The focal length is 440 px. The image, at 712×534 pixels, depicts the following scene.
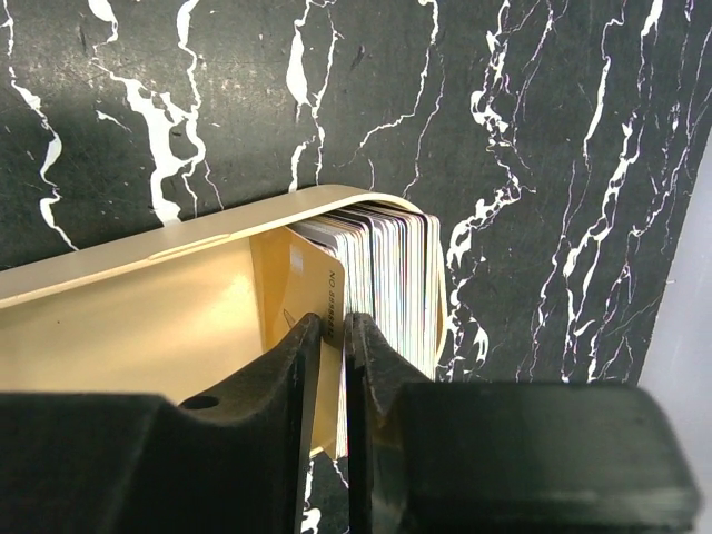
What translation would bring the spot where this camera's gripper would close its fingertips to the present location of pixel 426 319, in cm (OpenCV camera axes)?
(3.6, 0.3, 2.6)

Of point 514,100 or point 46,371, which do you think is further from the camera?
point 514,100

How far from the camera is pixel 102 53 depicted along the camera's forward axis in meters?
0.14

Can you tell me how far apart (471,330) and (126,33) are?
0.746 ft

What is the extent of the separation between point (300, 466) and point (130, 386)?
0.12m

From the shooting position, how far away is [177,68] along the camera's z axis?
15.6cm

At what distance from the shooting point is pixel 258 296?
19.4 cm

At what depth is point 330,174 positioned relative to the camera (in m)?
0.20

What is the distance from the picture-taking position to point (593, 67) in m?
0.26

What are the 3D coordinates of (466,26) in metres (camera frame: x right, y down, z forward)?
(0.053, -0.118, 0.208)

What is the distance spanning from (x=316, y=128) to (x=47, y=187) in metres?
0.10

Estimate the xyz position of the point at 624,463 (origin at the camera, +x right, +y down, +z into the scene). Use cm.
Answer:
(1.9, 1.4, 3.0)

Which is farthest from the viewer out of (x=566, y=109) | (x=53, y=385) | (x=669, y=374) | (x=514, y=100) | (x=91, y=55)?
(x=669, y=374)

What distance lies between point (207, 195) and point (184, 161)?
1.5cm

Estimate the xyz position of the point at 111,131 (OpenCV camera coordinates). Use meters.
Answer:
(-0.086, -0.049, 0.151)

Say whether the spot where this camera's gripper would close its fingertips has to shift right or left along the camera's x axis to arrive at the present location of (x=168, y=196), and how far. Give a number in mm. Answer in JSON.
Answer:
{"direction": "left", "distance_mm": 64}

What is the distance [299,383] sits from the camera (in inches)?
3.75

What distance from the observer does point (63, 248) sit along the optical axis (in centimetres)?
15.5

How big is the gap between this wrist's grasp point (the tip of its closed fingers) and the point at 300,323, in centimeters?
1.7

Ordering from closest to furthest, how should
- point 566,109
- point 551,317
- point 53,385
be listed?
point 53,385, point 566,109, point 551,317

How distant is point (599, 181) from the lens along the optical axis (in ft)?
0.96

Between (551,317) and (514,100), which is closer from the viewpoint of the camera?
(514,100)

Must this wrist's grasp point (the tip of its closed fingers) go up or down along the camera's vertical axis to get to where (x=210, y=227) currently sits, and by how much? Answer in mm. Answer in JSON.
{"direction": "up", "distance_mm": 32}

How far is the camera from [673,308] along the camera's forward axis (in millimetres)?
396

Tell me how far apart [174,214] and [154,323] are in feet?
0.15

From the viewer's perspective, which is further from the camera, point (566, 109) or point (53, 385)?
point (566, 109)

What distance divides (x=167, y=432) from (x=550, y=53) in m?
0.27
